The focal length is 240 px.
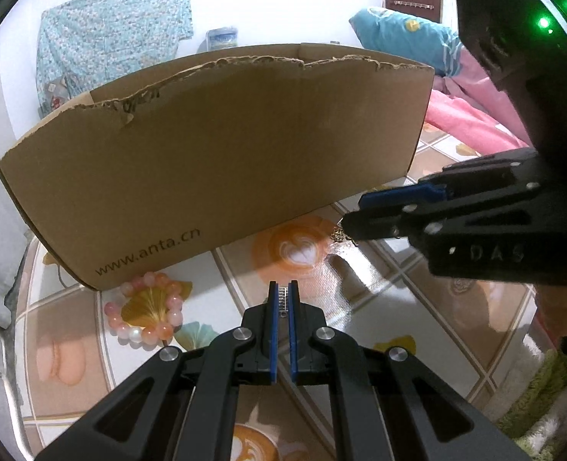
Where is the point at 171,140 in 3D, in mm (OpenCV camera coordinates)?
(-49, -40, 90)

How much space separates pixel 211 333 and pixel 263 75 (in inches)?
5.14

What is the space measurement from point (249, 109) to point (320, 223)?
9.6 cm

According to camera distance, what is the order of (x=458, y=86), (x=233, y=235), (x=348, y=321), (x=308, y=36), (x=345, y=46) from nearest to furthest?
1. (x=348, y=321)
2. (x=233, y=235)
3. (x=345, y=46)
4. (x=458, y=86)
5. (x=308, y=36)

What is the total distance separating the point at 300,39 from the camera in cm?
161.2

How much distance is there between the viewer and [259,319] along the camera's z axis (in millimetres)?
93

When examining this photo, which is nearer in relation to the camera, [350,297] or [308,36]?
[350,297]

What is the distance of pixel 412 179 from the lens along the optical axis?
0.206 metres

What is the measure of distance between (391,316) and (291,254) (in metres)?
0.073

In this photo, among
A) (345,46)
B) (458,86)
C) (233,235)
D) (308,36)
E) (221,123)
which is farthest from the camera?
(308,36)

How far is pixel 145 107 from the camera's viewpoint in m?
0.073

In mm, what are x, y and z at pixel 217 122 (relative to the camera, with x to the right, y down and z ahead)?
(-30, -49, 95)

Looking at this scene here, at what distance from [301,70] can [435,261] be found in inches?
4.19

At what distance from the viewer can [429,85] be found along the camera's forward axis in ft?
0.456

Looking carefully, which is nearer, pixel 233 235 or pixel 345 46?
pixel 233 235

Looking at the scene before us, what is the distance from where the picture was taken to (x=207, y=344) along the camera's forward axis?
0.359ft

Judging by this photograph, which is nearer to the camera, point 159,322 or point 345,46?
point 159,322

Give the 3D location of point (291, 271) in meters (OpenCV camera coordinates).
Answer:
(0.005, 0.025, 0.141)

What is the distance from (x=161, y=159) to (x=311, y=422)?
14.2 cm

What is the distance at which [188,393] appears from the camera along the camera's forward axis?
0.061 m

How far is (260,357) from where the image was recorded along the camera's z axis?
0.235 feet

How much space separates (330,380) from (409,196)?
98 mm

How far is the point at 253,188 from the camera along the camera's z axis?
133 mm
